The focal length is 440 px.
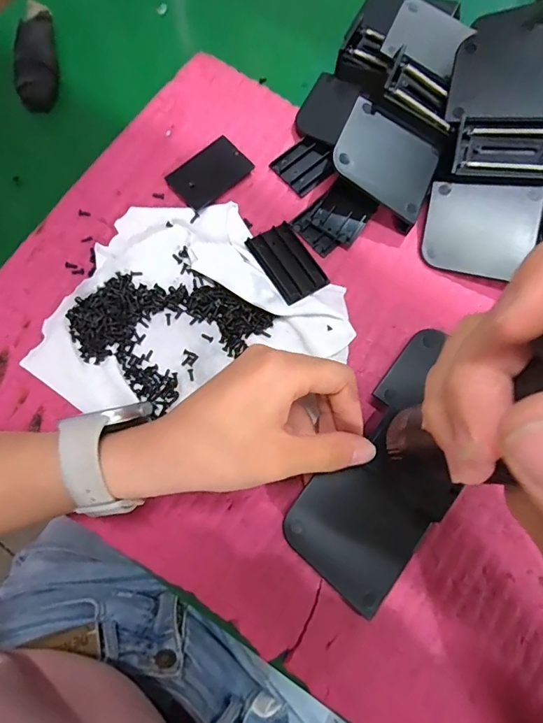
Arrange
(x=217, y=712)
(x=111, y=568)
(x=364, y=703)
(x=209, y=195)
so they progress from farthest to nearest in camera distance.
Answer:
(x=111, y=568), (x=217, y=712), (x=209, y=195), (x=364, y=703)

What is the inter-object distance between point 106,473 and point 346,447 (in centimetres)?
12.2

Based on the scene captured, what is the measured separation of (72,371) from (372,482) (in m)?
0.201

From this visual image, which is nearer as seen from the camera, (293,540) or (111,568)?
(293,540)

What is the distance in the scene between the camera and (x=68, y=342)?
29.0cm

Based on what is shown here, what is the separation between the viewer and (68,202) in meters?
0.315

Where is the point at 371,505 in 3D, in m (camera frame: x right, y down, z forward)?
(0.058, 0.083, 0.255)

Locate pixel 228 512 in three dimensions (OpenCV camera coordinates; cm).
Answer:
(-2.6, 9.3, 27.1)

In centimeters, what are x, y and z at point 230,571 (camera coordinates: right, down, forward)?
(-2.4, 12.5, 26.2)

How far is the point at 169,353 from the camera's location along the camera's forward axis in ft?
0.950

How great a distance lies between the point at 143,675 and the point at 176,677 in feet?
0.088

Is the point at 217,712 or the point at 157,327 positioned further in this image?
the point at 217,712

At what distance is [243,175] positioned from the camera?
0.318 m

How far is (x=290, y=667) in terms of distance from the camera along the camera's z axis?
25.2cm

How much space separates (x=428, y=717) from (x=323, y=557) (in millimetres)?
105

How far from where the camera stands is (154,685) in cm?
34.4

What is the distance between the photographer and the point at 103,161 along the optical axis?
1.055ft

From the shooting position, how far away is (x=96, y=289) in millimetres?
295

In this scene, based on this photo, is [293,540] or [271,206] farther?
[271,206]

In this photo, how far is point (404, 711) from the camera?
0.802ft

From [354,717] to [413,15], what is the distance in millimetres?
450

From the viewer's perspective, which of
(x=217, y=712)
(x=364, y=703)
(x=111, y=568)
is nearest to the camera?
(x=364, y=703)

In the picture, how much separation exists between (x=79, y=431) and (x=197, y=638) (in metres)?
0.296
